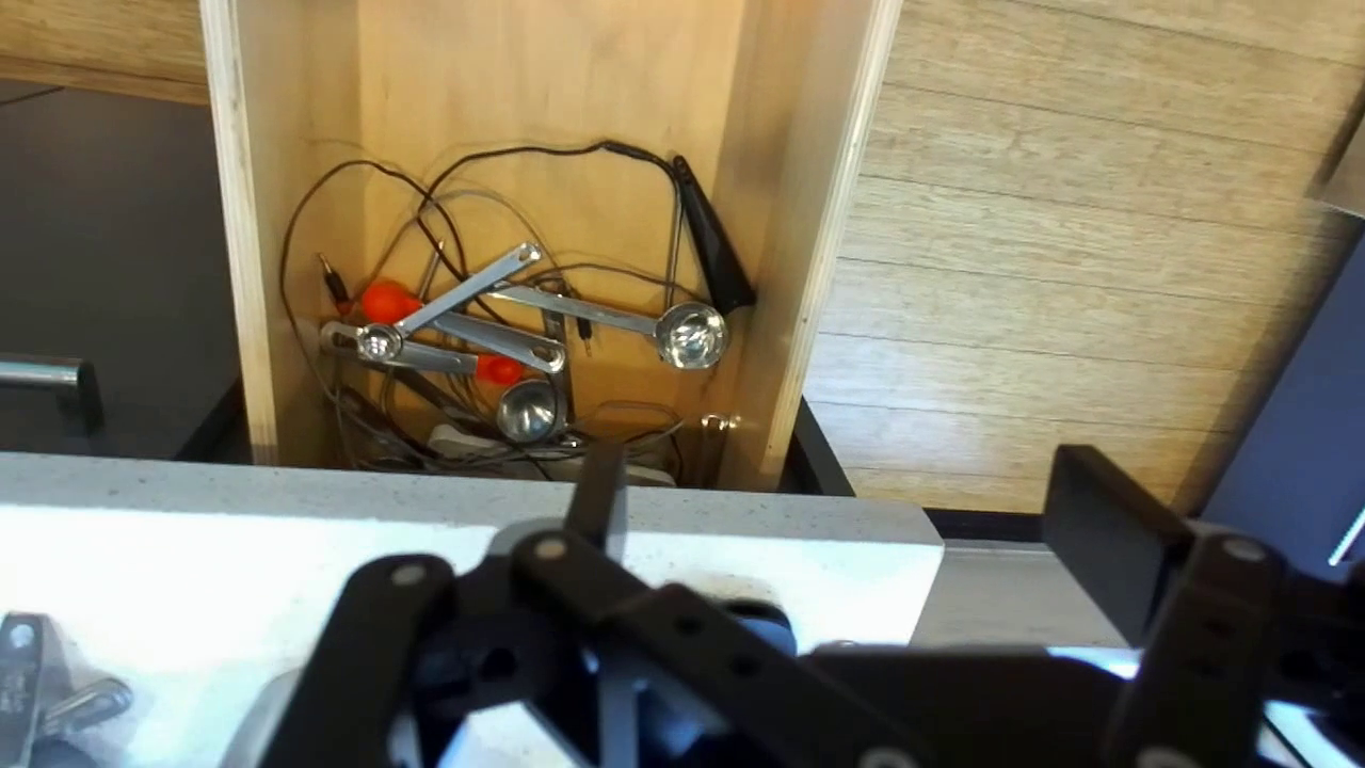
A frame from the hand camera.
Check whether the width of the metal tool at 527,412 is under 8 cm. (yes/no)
yes
